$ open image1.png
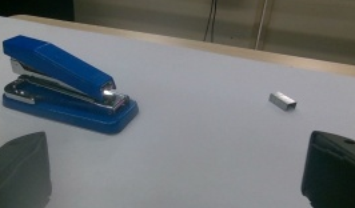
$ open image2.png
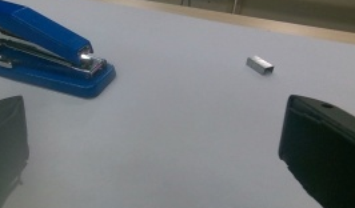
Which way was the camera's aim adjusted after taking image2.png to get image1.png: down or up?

Up.

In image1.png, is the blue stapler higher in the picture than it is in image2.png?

No.

